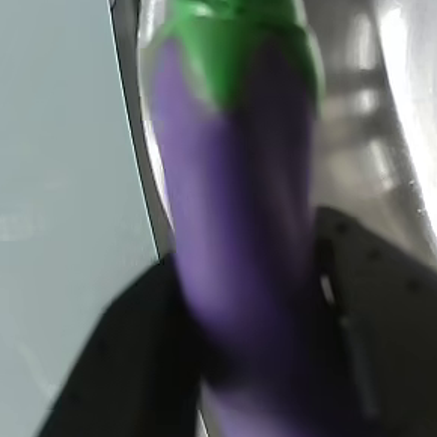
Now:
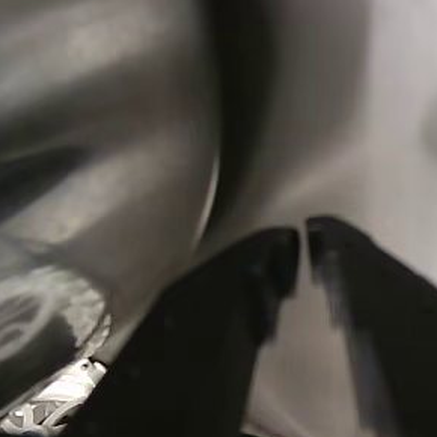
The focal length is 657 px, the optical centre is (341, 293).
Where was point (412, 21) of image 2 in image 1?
out of view
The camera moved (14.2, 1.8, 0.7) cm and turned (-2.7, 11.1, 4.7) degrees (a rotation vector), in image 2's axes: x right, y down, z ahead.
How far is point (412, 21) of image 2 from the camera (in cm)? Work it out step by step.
Same point in image 1: out of view, so can't triangulate
Estimated depth ≈ 13.0 cm
